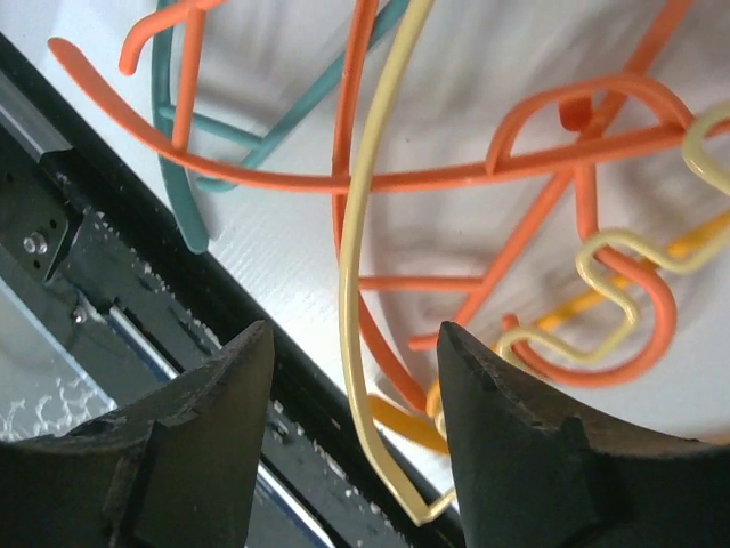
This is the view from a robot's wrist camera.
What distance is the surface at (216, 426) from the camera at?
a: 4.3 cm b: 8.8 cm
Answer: b
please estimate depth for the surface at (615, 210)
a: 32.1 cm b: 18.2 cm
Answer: b
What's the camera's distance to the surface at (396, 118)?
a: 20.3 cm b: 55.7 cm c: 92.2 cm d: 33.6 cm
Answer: a
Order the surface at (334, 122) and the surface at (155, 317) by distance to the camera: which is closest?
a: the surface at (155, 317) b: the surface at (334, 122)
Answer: b
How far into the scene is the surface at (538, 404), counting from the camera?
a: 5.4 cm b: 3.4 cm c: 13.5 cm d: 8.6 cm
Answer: d
